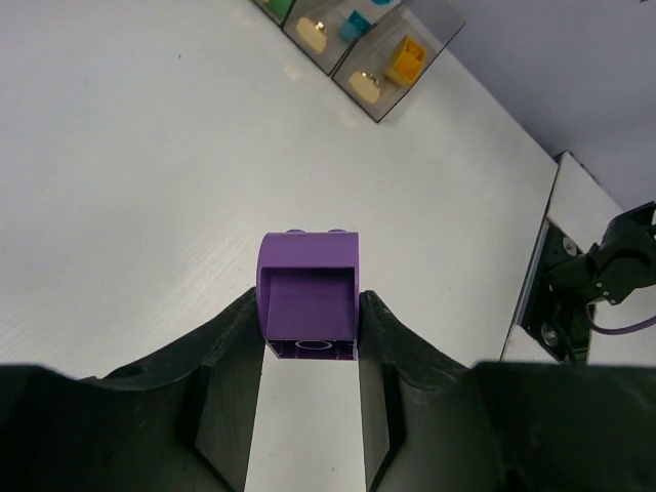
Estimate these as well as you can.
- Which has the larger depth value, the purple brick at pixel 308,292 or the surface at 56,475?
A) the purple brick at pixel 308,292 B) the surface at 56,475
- A)
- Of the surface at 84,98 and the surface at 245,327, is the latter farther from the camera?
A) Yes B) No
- B)
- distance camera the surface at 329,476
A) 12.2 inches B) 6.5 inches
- A)
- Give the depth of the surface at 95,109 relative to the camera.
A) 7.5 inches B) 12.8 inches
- B)
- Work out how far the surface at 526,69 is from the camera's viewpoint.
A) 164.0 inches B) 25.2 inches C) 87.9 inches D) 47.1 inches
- B)
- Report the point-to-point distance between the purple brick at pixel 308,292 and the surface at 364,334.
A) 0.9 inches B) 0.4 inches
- A)
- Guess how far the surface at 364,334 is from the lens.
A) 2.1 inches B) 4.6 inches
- B)
